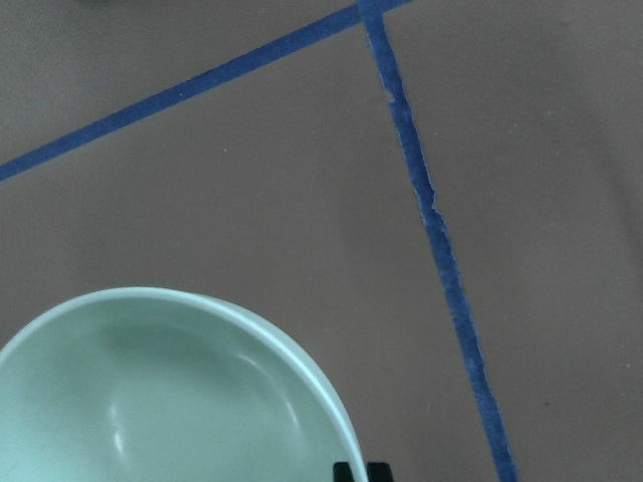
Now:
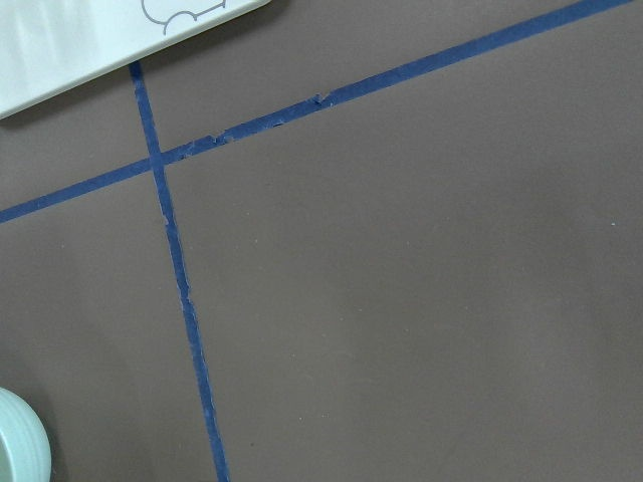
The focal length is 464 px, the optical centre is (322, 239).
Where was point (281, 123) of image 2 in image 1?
out of view
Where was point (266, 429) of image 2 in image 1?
[570, 381]
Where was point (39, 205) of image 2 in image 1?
[184, 96]
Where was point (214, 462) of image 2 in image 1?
[485, 428]
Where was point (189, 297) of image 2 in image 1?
[435, 206]
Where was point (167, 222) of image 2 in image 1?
[393, 99]
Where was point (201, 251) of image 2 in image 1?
[453, 137]
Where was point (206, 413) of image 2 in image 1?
[470, 364]
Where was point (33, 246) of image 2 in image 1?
[180, 155]
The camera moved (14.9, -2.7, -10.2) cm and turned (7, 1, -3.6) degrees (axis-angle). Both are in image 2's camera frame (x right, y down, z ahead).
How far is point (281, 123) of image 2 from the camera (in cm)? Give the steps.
Match in image 1: out of view, so can't triangulate
Depth by eye ≈ 31.9 cm
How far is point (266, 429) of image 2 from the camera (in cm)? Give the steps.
Match in image 1: (570, 381)
Lens distortion: small
Without the rotation = (570, 381) rotated by (-7, -1, 3.6) degrees = (560, 460)
Disparity in x = 560 - 266 = 294 px
Pixels from centre = 560 - 322 = 238 px
Depth = (focal length * move right - pixels from centre * move ahead) / disparity = (464 * 14.9 - 238 * (-10.2)) / 294 = (6913.6 - (-2427.6)) / 294 = 9341.2 / 294 = 31.8 cm
